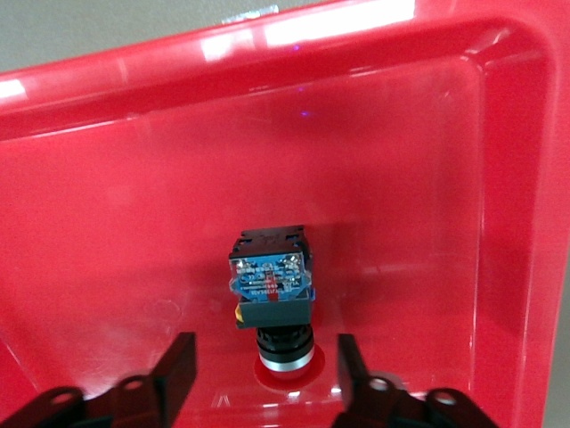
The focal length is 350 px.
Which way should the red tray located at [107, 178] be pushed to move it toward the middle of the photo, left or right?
Right

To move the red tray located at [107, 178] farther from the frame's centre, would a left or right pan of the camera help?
Right

